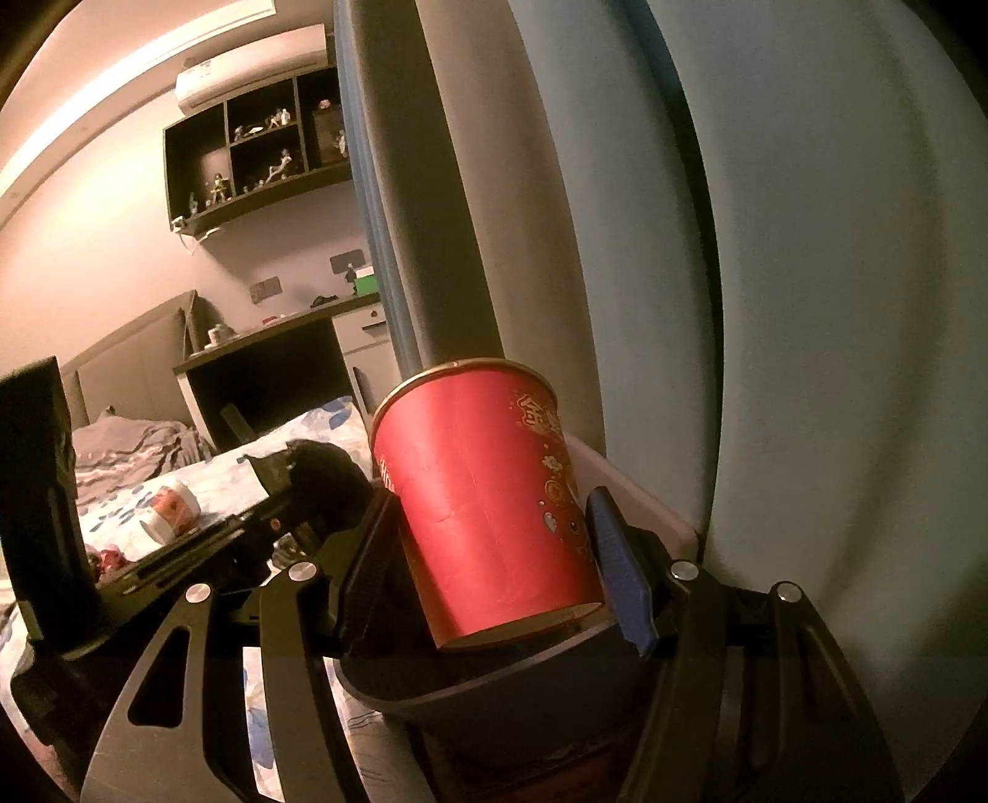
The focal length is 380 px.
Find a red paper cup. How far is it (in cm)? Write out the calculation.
Pixel: (468, 441)
Edges: (408, 524), (572, 473)
Size in the image = sqrt((572 - 408)^2 + (524 - 473)^2) = 172 px
Actual size ≈ 5.2 cm
Distance = focal length * actual size / size in the image = 380 * 5.2 / 172 = 11.5 cm
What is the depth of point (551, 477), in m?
0.108
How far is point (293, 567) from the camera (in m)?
0.074
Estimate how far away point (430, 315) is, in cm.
40.0
